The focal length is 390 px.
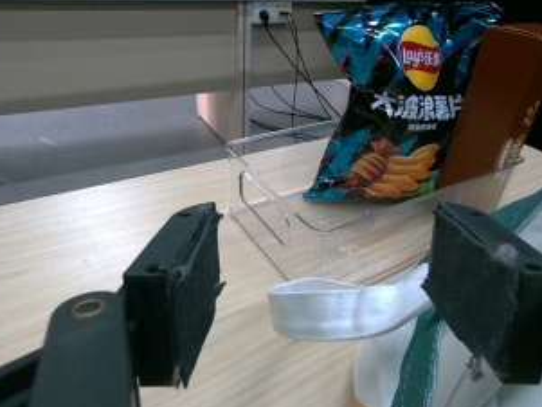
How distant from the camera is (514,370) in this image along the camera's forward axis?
7.1cm

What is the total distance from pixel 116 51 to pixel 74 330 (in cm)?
149.3

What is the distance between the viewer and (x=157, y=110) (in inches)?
86.93

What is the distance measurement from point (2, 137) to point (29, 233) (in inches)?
71.59

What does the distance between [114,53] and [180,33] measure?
0.243 m

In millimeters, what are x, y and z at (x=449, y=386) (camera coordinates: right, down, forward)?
(112, 115, 239)

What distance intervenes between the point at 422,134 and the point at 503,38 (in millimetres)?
99

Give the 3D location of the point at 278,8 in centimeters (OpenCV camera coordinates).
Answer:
(2.9, -76.2, 152.2)

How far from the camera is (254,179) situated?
323 millimetres

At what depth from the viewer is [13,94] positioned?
1287 millimetres

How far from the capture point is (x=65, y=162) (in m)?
1.701

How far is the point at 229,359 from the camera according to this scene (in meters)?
0.270

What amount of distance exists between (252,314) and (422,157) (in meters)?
0.217

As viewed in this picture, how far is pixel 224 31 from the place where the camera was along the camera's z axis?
1505mm

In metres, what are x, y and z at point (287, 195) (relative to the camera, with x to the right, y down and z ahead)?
(0.019, -0.009, 0.440)

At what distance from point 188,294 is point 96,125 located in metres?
2.159

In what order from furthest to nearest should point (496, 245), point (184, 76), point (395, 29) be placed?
point (184, 76) > point (395, 29) > point (496, 245)

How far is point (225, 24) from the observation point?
149.4cm

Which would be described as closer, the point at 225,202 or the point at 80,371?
the point at 80,371

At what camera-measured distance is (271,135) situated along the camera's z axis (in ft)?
1.266

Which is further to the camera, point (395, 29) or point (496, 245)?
point (395, 29)

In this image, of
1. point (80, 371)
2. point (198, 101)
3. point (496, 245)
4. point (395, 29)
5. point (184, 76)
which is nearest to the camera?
point (80, 371)

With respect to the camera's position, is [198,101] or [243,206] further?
[198,101]
